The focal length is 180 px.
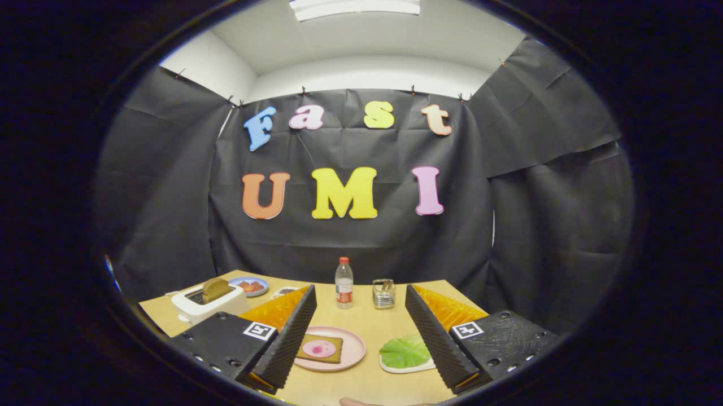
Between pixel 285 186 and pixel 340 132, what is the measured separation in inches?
18.98

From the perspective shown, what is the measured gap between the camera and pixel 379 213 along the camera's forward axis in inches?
38.27

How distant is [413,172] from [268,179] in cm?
83.4

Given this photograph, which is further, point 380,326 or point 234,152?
point 234,152

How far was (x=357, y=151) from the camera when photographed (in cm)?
98.6

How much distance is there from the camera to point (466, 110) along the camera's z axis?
3.263ft

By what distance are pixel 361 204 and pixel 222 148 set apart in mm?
1019

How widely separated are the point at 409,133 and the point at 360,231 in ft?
2.372

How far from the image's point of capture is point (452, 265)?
0.941 metres

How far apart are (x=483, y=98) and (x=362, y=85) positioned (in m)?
0.899

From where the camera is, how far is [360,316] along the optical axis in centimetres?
50.3

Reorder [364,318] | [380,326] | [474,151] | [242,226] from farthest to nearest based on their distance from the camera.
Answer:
[474,151], [242,226], [364,318], [380,326]

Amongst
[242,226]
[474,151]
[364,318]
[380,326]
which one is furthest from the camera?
[474,151]

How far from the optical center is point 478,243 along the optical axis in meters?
0.909

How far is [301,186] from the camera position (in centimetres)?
94.9

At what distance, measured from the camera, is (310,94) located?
3.258 ft

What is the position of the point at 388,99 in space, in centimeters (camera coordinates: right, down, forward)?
(15.1, -83.7, 102.0)

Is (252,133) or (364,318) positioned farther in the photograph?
(252,133)

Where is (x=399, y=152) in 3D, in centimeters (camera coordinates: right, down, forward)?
(18.8, -36.2, 100.1)

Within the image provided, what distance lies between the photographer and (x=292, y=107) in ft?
3.210

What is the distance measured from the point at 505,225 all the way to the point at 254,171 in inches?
59.39

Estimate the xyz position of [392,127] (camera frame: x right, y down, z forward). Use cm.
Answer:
(16.1, -56.3, 100.9)

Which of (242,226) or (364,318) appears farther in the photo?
(242,226)
